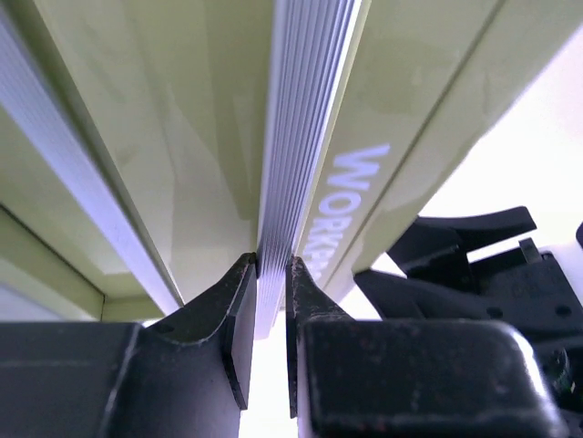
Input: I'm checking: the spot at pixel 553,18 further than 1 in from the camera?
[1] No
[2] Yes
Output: 2
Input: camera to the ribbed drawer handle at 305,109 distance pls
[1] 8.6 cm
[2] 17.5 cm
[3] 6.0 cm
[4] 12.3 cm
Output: 1
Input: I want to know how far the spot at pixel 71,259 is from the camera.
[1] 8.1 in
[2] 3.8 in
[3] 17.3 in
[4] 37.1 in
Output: 1
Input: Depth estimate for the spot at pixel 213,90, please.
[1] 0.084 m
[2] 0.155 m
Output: 1
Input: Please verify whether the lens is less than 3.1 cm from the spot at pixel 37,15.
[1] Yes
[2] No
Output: 2
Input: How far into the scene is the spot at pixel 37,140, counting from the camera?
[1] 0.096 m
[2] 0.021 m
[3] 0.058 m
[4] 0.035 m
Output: 1
